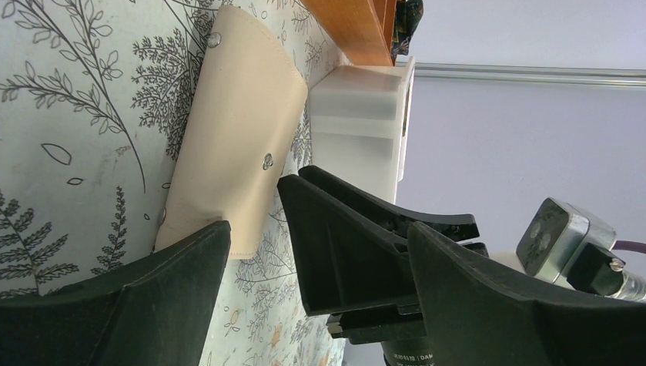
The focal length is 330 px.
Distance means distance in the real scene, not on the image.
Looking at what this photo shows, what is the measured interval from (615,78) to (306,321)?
2.826 ft

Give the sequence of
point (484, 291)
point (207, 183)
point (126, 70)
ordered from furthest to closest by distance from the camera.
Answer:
point (207, 183) > point (126, 70) > point (484, 291)

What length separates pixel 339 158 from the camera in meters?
0.29

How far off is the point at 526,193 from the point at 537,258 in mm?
641

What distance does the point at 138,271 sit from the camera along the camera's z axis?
87mm

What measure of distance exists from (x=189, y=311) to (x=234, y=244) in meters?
0.06

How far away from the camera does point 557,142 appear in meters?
0.74

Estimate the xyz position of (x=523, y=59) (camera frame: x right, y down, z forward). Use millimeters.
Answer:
(462, -283, 755)

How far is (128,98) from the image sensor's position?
0.11 meters

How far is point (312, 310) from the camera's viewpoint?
18.7cm

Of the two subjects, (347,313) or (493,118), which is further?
(493,118)

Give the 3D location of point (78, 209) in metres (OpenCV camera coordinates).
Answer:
(-0.071, 0.008, 0.096)

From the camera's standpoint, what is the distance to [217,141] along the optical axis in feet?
0.44

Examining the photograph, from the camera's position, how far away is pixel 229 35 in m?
0.13

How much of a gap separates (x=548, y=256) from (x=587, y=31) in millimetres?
700

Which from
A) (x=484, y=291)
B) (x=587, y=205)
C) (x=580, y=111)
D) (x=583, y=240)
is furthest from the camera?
(x=580, y=111)

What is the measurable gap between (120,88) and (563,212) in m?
0.21

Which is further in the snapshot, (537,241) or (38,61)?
(537,241)

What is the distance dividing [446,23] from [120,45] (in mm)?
724

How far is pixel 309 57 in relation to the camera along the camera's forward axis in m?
0.27

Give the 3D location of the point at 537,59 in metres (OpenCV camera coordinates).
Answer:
(0.486, -0.279, 0.742)

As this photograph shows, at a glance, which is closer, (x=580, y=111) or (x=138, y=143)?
(x=138, y=143)

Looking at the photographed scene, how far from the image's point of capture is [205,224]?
138mm
